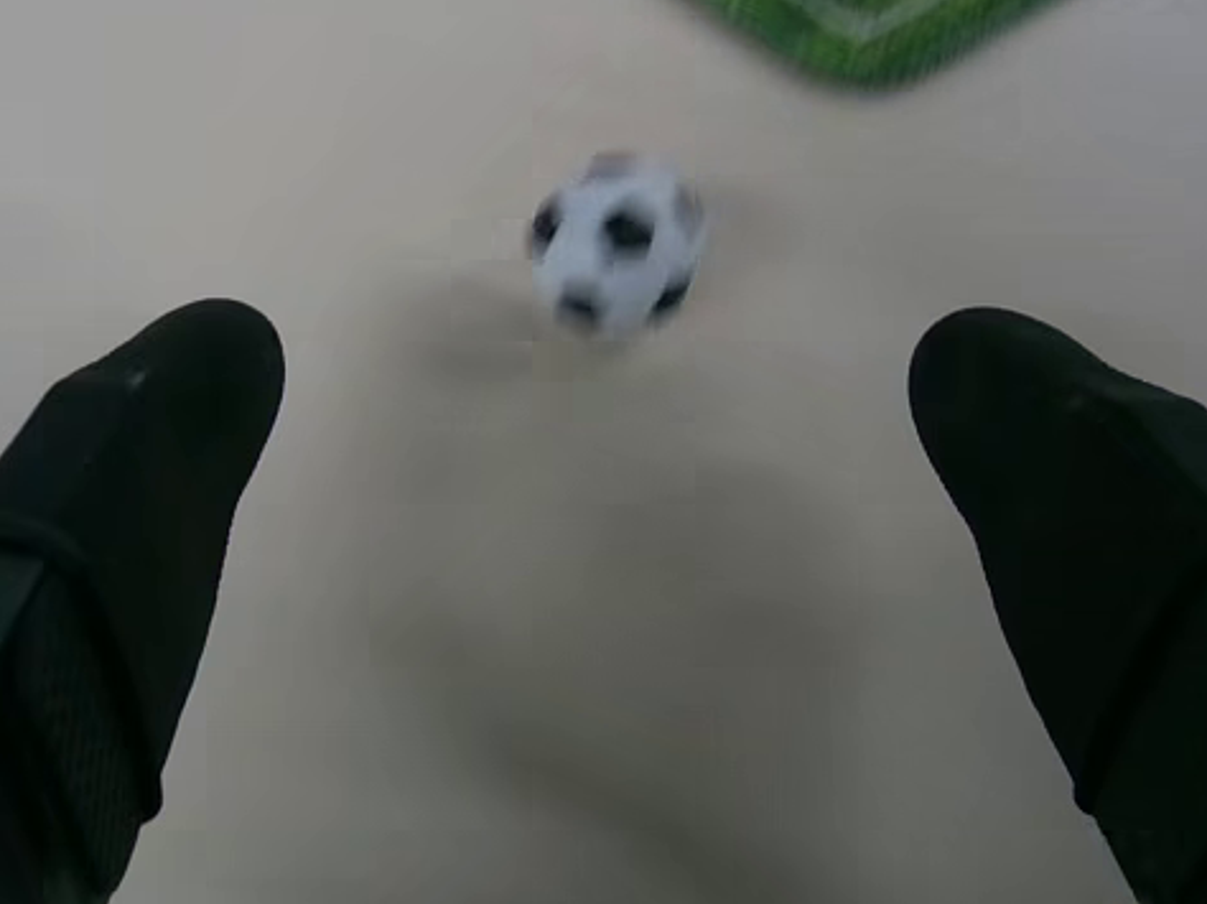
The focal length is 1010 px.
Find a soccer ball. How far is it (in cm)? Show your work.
Location: (614, 243)
Edge pixels: (550, 306), (688, 189)
Apparent span = √((688 − 550)² + (306 − 189)²) = 181 px
True span ≈ 2.5 cm
Distance = focal length × true span ÷ apparent span = 1010 × 2.5 ÷ 181 = 14.0 cm
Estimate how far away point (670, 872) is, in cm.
9.3
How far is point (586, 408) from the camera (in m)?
0.126
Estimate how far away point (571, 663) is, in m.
0.105
